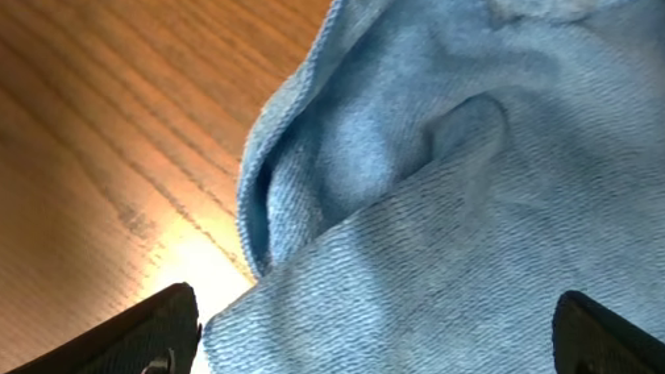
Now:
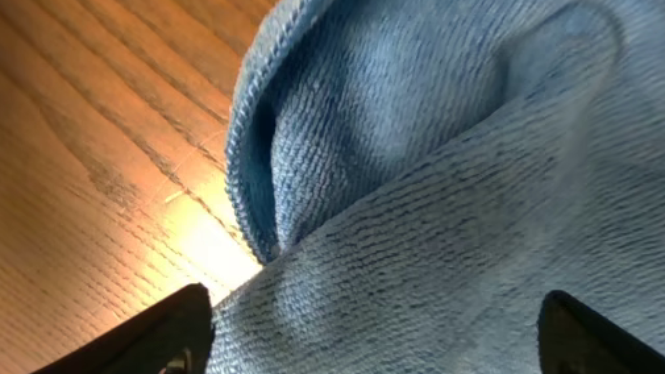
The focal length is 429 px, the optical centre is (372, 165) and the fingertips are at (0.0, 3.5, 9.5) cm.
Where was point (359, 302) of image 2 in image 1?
[330, 297]
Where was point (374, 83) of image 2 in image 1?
[341, 147]
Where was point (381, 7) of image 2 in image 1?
[346, 95]
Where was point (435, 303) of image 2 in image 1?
[382, 298]
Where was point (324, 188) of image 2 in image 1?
[306, 222]
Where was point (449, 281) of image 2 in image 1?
[392, 282]
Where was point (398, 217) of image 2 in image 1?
[356, 239]
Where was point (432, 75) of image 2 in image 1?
[381, 143]
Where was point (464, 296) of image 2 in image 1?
[402, 294]
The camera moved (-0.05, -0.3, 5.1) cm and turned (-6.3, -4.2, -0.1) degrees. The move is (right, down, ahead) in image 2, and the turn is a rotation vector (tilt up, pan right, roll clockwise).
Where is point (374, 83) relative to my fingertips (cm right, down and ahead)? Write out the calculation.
Match in image 1: (341, 147)
Lens distortion: small
Corrected for the turn = (341, 147) rotated by (6.3, 4.2, 0.1) degrees = (372, 99)
Disparity in y = 99 − 83 = 16 px
Pixels from centre = 99 − 165 = -66 px
Depth = (focal length × move down − pixels from centre × move ahead) ÷ disparity = (429 × (-0.3) − (-66) × 5.1) ÷ 16 = (-128.7 − (-336.6)) ÷ 16 = 207.9 ÷ 16 = 13.0 cm
Right of the camera = (x − centre x) × depth ÷ focal length = (374 − 372) × 13.0 ÷ 429 = 0.1 cm
Down from the camera = (y − centre y) × depth ÷ focal length = (83 − 165) × 13.0 ÷ 429 = -2.5 cm
From the fingertips = (right, down, depth) − fingertips = (0.1, -2.5, 13.0) − (0.0, 3.5, 9.5) = (0.1, -6.0, 3.5) cm
Between the fingers? no
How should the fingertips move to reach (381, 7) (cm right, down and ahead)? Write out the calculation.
Match in image 1: (346, 95)
Lens distortion: small
Corrected for the turn = (346, 95) rotated by (6.3, 4.2, 0.1) degrees = (377, 46)
Disparity in y = 46 − 7 = 39 px
Pixels from centre = 46 − 165 = -119 px
Depth = (focal length × move down − pixels from centre × move ahead) ÷ disparity = (429 × (-0.3) − (-119) × 5.1) ÷ 39 = (-128.7 − (-606.9)) ÷ 39 = 478.2 ÷ 39 = 12.3 cm
Right of the camera = (x − centre x) × depth ÷ focal length = (381 − 372) × 12.3 ÷ 429 = 0.3 cm
Down from the camera = (y − centre y) × depth ÷ focal length = (7 − 165) × 12.3 ÷ 429 = -4.5 cm
From the fingertips = (right, down, depth) − fingertips = (0.3, -4.5, 12.3) − (0.0, 3.5, 9.5) = (0.3, -8.0, 2.8) cm
Between the fingers? no
